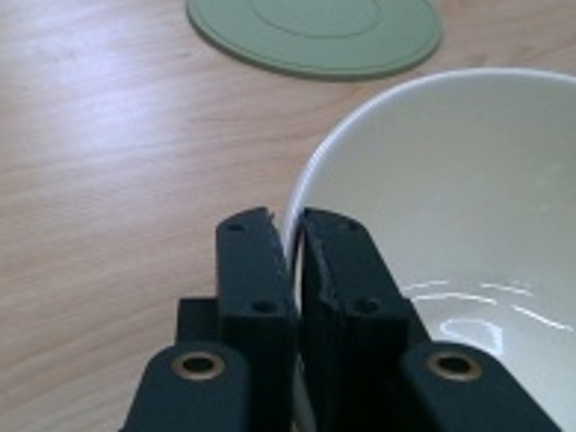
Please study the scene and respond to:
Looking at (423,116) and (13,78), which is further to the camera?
(13,78)

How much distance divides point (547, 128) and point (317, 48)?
0.651 ft

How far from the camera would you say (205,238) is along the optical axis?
0.850ft

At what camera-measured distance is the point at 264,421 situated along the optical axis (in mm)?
78

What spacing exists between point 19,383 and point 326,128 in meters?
0.189

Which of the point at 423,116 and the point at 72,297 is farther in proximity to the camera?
the point at 72,297

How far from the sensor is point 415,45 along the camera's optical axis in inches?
15.07

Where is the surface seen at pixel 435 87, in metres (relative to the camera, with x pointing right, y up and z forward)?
(0.040, 0.035, 0.182)

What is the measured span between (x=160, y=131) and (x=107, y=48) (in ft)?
0.266

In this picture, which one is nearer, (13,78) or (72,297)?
(72,297)

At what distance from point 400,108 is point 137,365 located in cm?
11.9

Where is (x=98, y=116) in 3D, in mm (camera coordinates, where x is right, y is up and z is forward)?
(-93, 48, 307)

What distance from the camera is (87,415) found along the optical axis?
0.649ft

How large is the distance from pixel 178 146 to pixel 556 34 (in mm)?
268

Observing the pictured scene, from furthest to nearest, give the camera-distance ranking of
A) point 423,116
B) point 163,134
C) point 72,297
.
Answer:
point 163,134, point 72,297, point 423,116

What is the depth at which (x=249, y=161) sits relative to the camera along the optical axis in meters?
0.296

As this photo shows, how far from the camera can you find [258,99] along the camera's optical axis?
1.094ft

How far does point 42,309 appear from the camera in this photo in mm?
223

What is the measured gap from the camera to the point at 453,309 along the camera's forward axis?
7.64 inches

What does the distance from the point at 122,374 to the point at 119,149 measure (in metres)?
0.119

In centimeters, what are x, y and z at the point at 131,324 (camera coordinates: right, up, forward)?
(-5.6, -3.9, 22.4)

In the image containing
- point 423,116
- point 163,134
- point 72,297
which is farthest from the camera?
point 163,134

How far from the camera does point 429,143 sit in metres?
0.183
